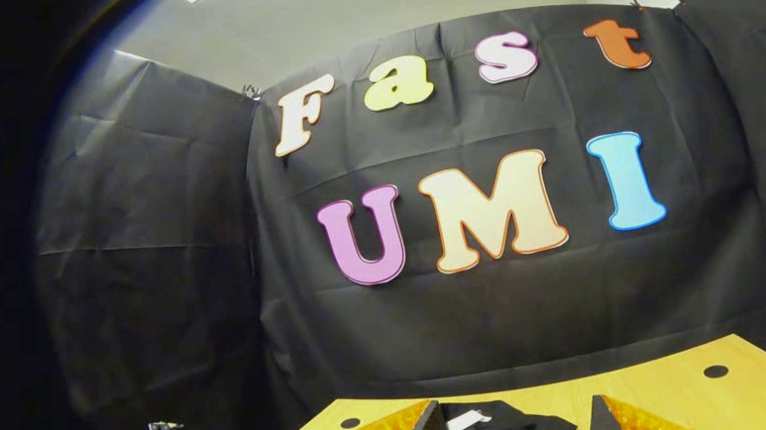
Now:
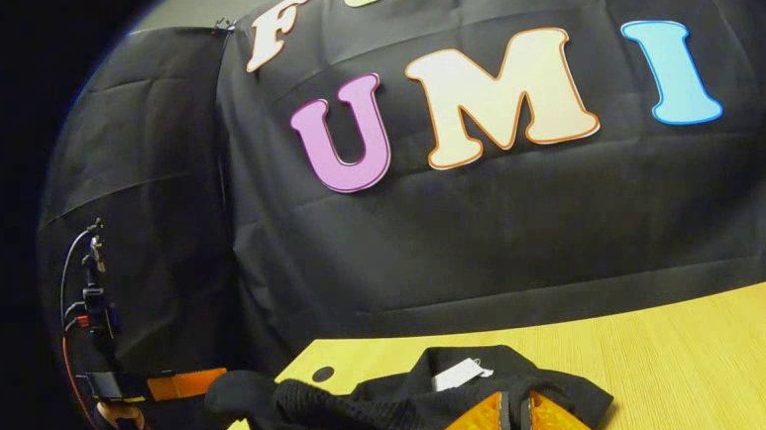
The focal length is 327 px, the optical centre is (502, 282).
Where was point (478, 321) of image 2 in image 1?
[474, 390]
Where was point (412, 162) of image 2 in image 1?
[423, 265]
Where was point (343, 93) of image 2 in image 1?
[366, 199]
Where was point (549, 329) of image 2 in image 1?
[532, 390]
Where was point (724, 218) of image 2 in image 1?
[674, 298]
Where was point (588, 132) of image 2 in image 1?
[559, 242]
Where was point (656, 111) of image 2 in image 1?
[612, 220]
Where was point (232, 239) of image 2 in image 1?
[259, 309]
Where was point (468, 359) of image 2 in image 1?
[471, 410]
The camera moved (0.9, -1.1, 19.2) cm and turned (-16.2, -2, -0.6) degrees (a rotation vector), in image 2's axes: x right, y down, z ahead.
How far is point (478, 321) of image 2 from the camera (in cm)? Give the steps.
Same point in image 1: (474, 390)
Lens distortion: too large to triangulate
Estimated depth ~ 80.4 cm
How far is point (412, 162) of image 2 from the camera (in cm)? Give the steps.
Same point in image 1: (423, 265)
Lens distortion: too large to triangulate
Estimated depth ~ 64.6 cm
